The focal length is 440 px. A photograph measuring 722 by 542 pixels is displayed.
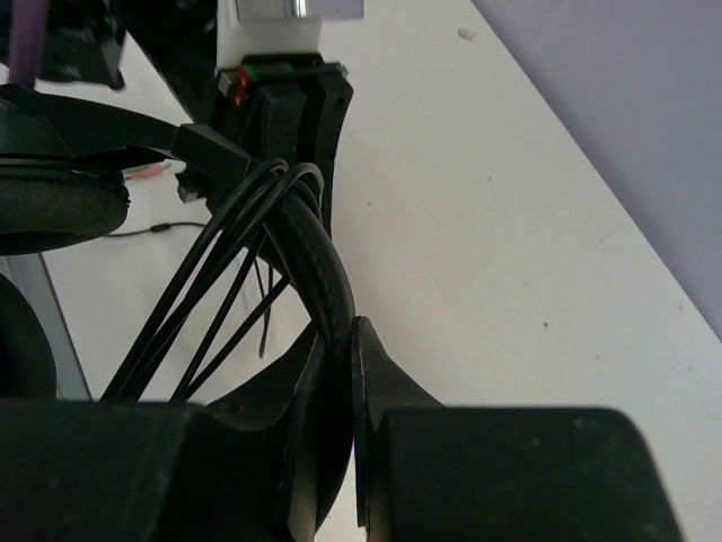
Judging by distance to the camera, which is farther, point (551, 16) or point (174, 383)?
point (551, 16)

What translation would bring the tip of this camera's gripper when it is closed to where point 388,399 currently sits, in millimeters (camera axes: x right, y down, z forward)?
(12, 7, -64)

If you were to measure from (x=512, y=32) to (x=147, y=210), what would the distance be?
61.0 cm

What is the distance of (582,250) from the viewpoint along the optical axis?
1.932ft

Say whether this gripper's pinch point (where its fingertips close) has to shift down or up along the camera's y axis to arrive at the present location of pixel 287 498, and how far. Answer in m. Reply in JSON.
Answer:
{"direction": "down", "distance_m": 0.018}

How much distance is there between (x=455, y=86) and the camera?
65.4cm

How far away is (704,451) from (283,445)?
64.1cm

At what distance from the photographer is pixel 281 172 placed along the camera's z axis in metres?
0.12

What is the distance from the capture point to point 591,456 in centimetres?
3.2

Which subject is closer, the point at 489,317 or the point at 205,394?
the point at 205,394

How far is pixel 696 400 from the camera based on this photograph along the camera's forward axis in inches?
21.22

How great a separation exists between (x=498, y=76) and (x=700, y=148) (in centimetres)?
29.3

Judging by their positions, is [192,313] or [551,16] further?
[551,16]

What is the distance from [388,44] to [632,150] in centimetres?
37.9

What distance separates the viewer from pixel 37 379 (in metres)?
0.16

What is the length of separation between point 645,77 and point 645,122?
55 mm

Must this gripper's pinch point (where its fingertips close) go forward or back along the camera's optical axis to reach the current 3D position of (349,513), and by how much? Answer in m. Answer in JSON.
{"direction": "forward", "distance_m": 0.281}

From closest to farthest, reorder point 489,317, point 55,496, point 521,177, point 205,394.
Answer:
point 55,496 < point 205,394 < point 489,317 < point 521,177

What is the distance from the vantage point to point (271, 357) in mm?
469

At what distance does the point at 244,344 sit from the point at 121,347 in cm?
12.2

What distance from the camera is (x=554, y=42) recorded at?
0.64 meters

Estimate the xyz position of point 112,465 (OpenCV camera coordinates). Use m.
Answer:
(-0.018, 0.013, 0.031)

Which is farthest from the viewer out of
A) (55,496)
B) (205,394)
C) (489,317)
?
(489,317)

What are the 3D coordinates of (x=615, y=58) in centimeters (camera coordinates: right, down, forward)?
(33.2, -28.7, 57.1)

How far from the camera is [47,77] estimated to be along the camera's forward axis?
0.26 metres

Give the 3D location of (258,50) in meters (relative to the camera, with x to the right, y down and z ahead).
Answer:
(-0.049, -0.109, 0.210)

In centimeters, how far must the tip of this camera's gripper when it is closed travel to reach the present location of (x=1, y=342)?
12.2
